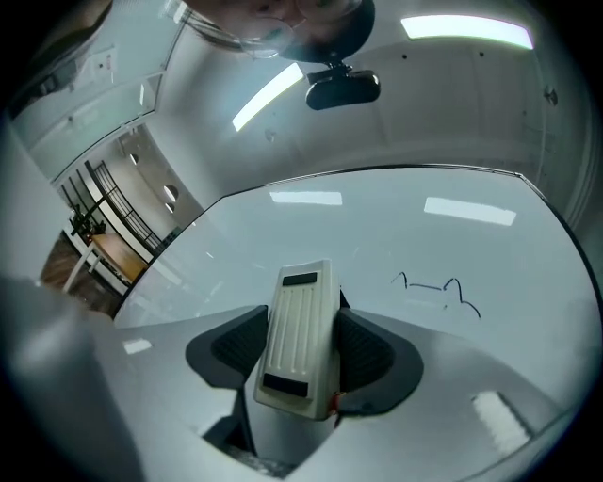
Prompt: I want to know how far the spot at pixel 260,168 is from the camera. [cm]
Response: 184.9

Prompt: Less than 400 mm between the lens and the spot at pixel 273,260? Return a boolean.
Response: true

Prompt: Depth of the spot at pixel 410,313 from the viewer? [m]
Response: 0.095

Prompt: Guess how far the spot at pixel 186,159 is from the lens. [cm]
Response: 192.1

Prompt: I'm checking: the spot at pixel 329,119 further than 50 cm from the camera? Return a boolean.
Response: true

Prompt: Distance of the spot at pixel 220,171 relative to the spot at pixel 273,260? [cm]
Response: 265.1

